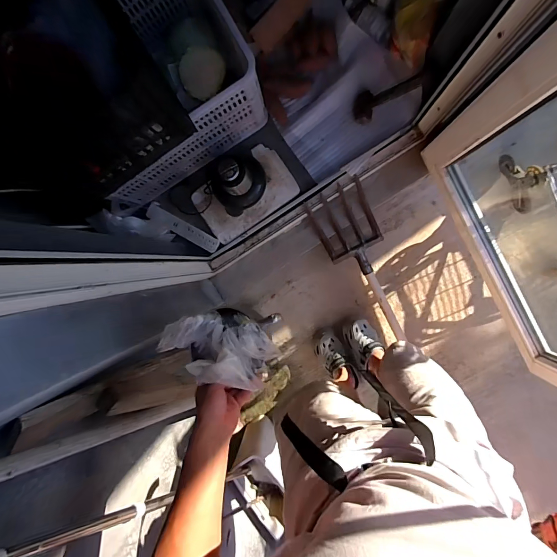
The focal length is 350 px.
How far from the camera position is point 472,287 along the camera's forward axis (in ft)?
4.044

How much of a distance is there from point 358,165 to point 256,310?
0.588m

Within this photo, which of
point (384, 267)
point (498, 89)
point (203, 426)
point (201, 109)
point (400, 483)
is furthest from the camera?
point (384, 267)

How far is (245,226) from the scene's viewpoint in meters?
1.126

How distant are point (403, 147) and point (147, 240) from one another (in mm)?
829

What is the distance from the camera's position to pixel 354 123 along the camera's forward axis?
1.088 meters

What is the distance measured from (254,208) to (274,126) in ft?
0.880

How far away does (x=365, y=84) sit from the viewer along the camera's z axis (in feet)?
3.596

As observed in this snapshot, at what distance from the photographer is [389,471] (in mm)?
432

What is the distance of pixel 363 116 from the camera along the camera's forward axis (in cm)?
107.0

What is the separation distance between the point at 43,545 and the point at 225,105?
95.8 cm

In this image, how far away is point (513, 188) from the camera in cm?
116.3

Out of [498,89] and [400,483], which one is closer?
[400,483]

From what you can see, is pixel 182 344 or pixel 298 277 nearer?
pixel 182 344

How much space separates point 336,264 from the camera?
1.232 metres

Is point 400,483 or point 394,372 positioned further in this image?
point 394,372

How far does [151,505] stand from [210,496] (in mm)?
335

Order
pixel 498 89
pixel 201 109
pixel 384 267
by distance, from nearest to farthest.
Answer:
pixel 498 89 → pixel 201 109 → pixel 384 267

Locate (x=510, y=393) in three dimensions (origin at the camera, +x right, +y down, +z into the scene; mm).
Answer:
(824, 409, 1231)

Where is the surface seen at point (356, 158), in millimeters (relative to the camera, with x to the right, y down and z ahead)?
(247, -380, 1104)

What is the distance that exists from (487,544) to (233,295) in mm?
1037

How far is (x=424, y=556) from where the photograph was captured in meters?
0.235

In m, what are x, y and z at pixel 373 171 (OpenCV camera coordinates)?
(0.306, -0.346, 1.128)
